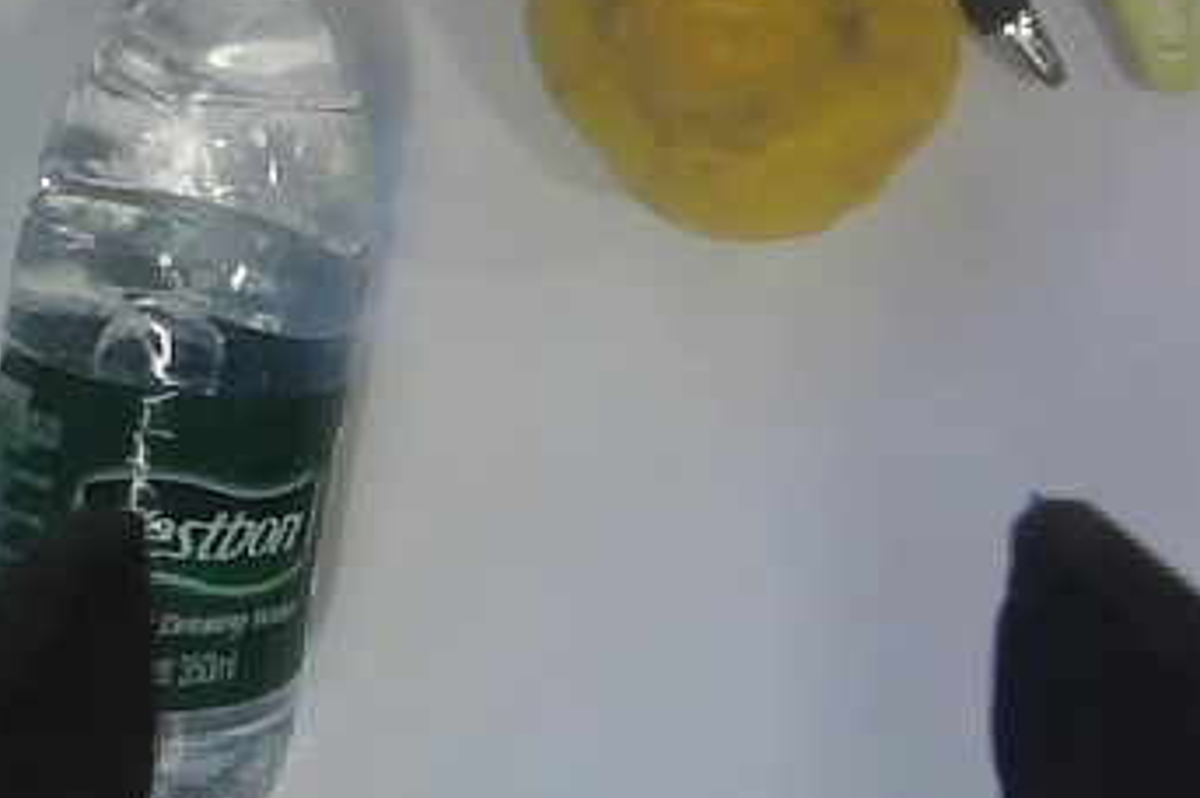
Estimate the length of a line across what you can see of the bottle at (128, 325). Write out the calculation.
Actual size ≈ 5.9 cm
Opposite edges: (7, 304), (351, 365)
Size in pixels = √((351 − 7)² + (365 − 304)²) = 349 px
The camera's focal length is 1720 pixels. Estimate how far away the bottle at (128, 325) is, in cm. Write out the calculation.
Distance = focal length × actual size ÷ size in pixels = 1720 × 5.9 ÷ 349 = 29.1 cm
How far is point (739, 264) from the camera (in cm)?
33.3
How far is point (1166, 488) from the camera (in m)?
0.338
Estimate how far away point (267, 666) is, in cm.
29.4
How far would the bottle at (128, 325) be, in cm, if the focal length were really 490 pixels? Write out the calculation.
Distance = focal length × actual size ÷ size in pixels = 490 × 5.9 ÷ 349 = 8.3 cm
